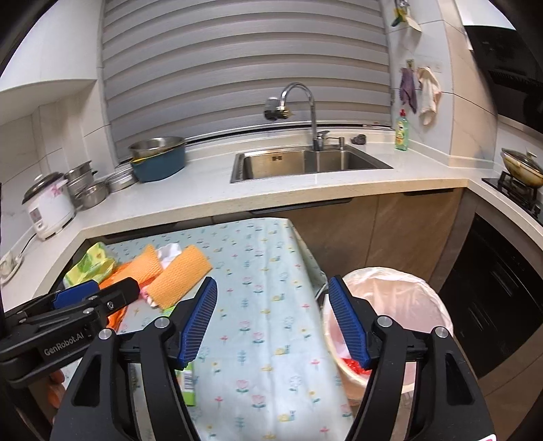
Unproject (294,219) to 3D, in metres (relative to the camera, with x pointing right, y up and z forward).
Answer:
(0.062, 0.026, 0.607)

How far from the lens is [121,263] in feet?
1.507

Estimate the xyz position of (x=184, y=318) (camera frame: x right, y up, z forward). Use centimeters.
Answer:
(-3.9, -4.0, 8.2)

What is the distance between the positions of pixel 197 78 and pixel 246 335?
43.67 inches

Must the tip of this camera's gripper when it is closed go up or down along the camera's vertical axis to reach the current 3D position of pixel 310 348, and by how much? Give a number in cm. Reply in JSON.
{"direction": "down", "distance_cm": 12.9}

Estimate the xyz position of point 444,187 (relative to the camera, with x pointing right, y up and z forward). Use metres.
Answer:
(0.651, 0.155, 0.590)

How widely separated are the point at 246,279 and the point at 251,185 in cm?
30.7

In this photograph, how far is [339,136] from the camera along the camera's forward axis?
100.2 centimetres

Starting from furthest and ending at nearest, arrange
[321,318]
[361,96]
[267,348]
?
1. [361,96]
2. [321,318]
3. [267,348]

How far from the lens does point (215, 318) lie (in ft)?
1.024

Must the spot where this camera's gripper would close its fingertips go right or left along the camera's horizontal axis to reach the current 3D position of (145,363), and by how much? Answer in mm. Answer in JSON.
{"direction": "left", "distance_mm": 46}

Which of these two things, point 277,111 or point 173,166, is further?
point 173,166

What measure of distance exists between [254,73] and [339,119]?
528mm

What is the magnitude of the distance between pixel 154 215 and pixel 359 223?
627 mm

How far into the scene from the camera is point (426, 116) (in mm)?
725

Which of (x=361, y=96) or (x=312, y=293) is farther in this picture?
(x=361, y=96)

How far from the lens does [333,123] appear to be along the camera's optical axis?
1033mm

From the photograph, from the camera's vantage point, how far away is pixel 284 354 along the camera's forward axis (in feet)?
0.824

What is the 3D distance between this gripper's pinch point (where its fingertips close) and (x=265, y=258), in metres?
0.301

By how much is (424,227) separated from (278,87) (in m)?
0.950

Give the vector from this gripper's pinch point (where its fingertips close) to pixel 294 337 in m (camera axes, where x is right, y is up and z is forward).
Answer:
(0.029, -0.120, 0.144)

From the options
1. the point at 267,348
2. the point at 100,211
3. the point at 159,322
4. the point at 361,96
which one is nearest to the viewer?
the point at 159,322

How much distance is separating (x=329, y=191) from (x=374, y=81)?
933 mm

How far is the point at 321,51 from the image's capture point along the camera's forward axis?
2.590ft

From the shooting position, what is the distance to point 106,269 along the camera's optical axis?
1.203 feet

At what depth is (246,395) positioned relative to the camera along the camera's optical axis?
0.202 m

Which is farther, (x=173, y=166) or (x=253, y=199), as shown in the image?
(x=173, y=166)
